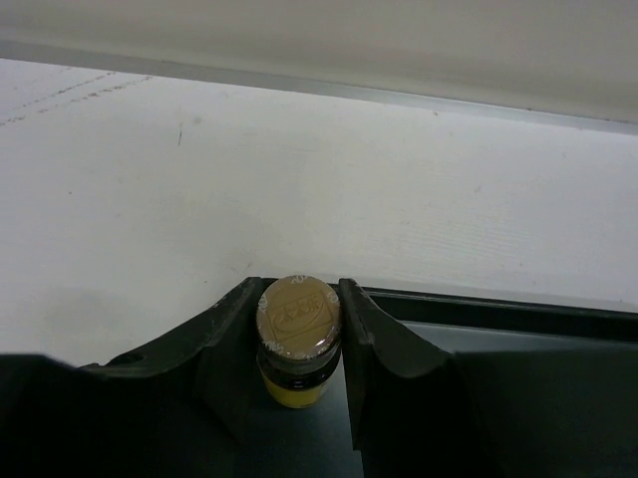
Question: Which lies at the greater depth: the slim yellow-labelled bottle near (297,349) or point (69,45)? Use a full sentence.
Answer: Of the slim yellow-labelled bottle near (297,349) and point (69,45), the camera is farther from point (69,45).

Question: Is distance camera to point (360,454) smaller than 4 cm?
Answer: no

Question: What's the depth of point (593,37) in this frame? Use cm. Use a full sentence.
Answer: The camera is separated from point (593,37) by 29.6 cm.

Question: Quick one: depth of point (174,234)? Use cm. Use a full sentence.
Answer: The estimated depth of point (174,234) from the camera is 29.7 cm.

Question: distance camera point (63,146)
Use cm. Use a full sentence.
Answer: The z-distance from the camera to point (63,146) is 32.5 cm.

